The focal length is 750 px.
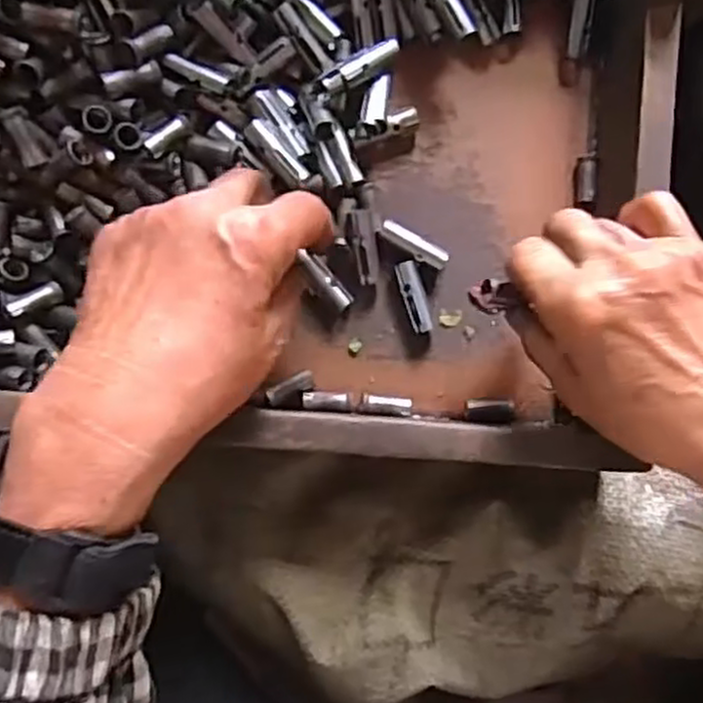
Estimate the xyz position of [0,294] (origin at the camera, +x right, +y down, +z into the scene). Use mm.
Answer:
(-154, -26, 345)

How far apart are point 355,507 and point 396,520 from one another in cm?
2.2

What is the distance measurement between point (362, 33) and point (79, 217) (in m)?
0.17

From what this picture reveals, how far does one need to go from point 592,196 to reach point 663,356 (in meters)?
0.14

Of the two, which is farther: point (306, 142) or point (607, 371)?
point (306, 142)

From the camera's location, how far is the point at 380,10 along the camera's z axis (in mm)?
375

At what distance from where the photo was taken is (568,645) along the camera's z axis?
0.38m

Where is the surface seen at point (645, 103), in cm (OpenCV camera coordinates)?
(13.9, -11.7, 34.0)

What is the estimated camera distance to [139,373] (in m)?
0.26

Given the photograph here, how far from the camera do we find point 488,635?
381mm

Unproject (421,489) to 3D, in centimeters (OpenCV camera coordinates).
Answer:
(3.7, 7.0, 38.4)

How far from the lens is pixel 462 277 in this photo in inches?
15.16

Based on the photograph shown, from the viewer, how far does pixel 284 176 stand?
1.174 feet

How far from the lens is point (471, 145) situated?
0.39 metres

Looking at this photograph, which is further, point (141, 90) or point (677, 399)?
point (141, 90)

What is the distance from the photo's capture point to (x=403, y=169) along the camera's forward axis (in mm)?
387

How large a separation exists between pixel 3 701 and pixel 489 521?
22.6 centimetres

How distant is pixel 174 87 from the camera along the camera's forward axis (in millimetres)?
346

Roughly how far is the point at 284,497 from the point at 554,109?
0.25m

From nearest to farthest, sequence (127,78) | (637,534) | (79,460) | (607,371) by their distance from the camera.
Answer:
(79,460) < (607,371) < (127,78) < (637,534)

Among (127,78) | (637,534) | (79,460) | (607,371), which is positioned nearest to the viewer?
(79,460)

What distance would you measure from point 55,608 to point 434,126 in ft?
0.92

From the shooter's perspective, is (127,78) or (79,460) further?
(127,78)
